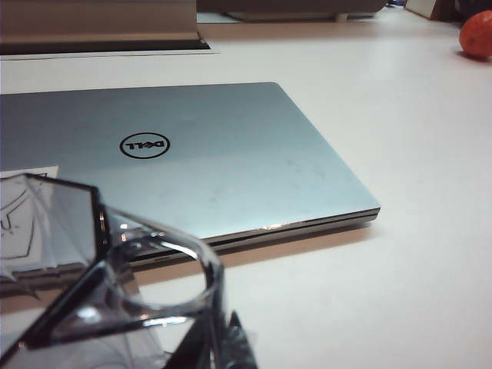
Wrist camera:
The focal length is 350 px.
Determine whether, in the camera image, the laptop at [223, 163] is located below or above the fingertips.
Above.

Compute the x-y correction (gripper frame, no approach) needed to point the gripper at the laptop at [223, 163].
Left by 16 mm, then down by 42 mm.

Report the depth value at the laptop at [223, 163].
Roughly 282 mm.

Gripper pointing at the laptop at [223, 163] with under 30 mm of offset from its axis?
no

